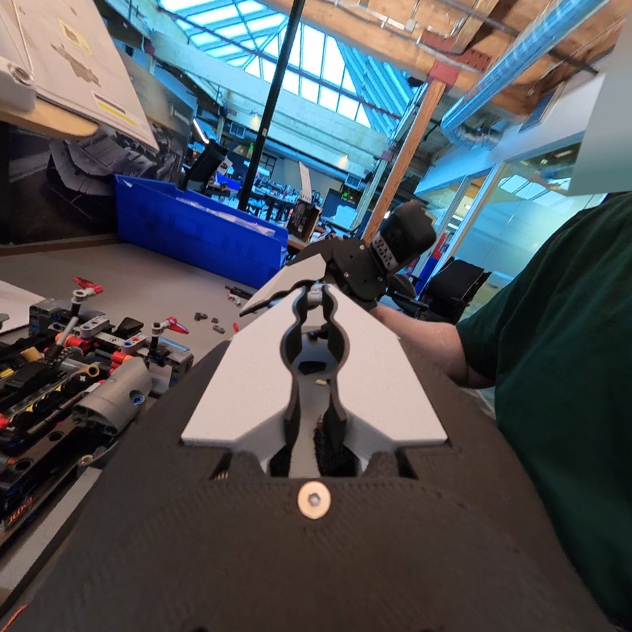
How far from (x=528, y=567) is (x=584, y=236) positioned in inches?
15.85

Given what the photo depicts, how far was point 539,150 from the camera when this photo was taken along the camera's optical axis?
306.0cm

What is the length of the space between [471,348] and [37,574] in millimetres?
466

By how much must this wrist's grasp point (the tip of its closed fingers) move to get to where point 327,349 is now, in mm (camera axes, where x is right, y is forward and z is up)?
(16, 246, -65)

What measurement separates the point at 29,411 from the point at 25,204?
1.077 feet

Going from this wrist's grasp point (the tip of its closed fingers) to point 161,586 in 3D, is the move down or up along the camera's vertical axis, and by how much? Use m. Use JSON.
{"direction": "down", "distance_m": 0.056}

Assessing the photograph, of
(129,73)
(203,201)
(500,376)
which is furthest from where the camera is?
(203,201)

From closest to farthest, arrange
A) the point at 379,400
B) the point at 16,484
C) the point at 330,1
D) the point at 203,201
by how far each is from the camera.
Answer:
the point at 379,400, the point at 16,484, the point at 203,201, the point at 330,1

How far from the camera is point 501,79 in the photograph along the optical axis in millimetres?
2551

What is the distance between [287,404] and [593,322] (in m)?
0.322

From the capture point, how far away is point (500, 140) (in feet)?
13.120

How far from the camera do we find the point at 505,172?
145.02 inches

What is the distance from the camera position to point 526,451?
0.271 metres

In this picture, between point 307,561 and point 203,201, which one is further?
point 203,201

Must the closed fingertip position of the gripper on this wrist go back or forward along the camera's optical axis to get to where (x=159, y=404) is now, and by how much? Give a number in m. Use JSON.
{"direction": "back", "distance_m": 0.080}

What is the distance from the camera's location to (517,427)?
28.8cm

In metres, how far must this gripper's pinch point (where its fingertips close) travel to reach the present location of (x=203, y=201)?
0.593

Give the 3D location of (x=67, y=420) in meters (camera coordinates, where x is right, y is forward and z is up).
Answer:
(-0.134, 0.143, -0.057)

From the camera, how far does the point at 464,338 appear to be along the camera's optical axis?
1.381 feet

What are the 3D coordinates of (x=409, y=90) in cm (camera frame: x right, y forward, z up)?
(161.5, 458.9, 390.5)

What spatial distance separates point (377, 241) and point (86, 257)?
1.279ft

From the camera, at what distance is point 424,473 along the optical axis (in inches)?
2.24

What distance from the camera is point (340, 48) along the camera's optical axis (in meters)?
4.870

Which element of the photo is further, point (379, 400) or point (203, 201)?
point (203, 201)

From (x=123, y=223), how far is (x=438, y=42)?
4.643 m

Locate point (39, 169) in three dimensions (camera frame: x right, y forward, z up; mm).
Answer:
(-330, 316, 175)

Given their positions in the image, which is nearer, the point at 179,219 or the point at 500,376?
the point at 500,376
